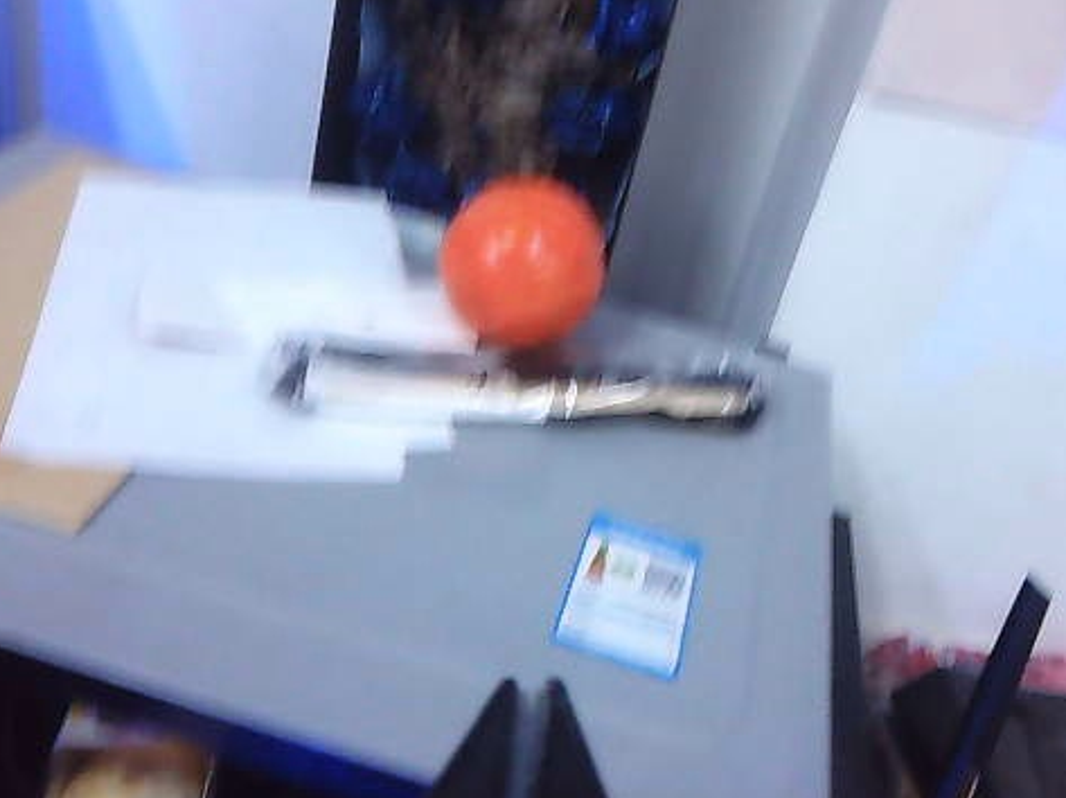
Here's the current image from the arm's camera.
the orange ball grip opening: 0.074 meters.
